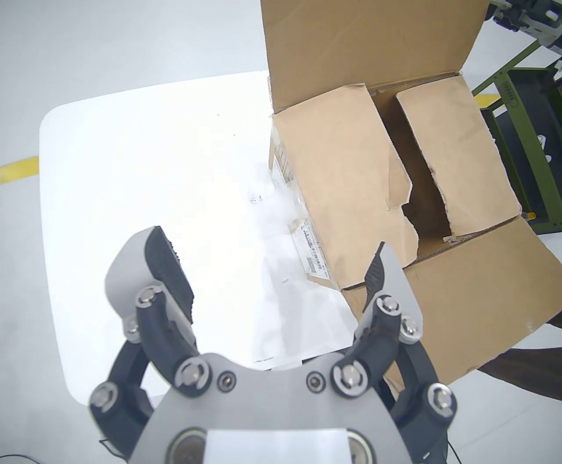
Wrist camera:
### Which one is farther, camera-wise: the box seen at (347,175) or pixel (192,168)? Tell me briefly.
Farther: pixel (192,168)

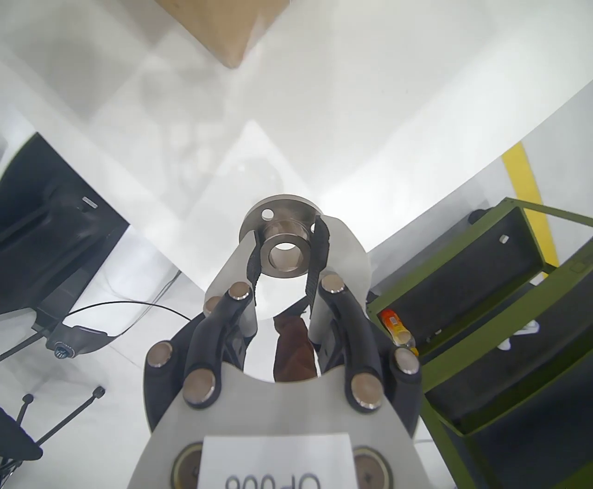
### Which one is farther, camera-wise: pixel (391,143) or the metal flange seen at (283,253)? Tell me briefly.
Farther: pixel (391,143)

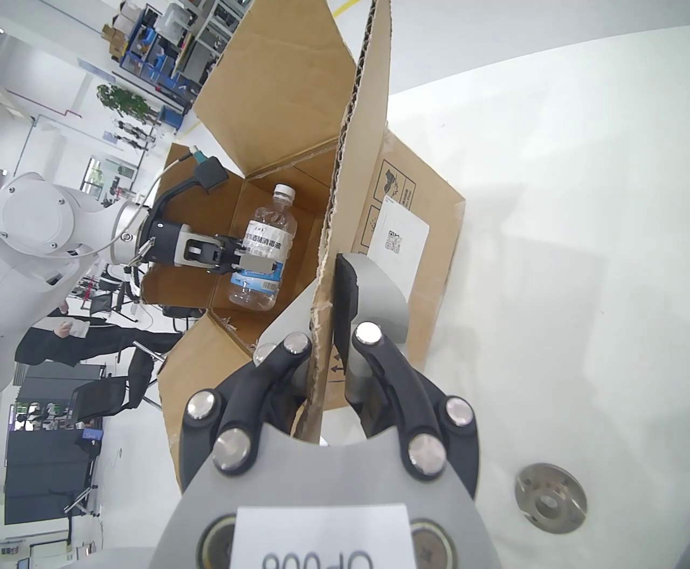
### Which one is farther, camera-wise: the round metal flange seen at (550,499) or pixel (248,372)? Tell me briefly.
Farther: the round metal flange seen at (550,499)

